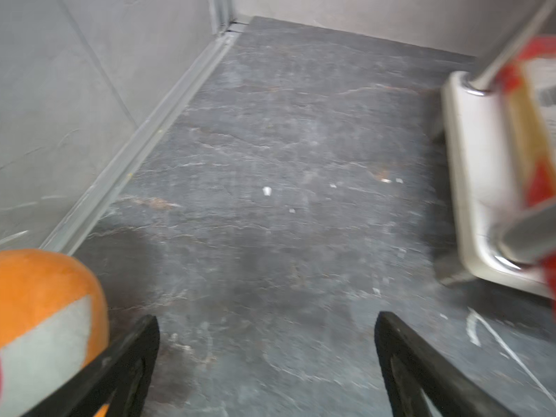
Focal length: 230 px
* **real distance the spot at pixel <491, 162> to the shelf at <475, 162>:** 0.012 m.
* **dist the spot at pixel <227, 110> to the orange plush toy at <6, 313>:** 0.265 m.
* **sensor-to-orange plush toy at <6, 313> distance:** 0.108 m.
* **lens-to-shelf at <475, 162> distance:** 0.188 m.
* **the spot at pixel <226, 387>–the spot at pixel <471, 221> distance:** 0.205 m.
* **camera-nearest of the spot at pixel <227, 110> and the spot at pixel <471, 221>:** The spot at pixel <471, 221>.
* **closer: the spot at pixel <226, 387> or the spot at pixel <426, 209>:** The spot at pixel <226, 387>.
* **camera depth of the spot at pixel <422, 60>:** 0.357 m.
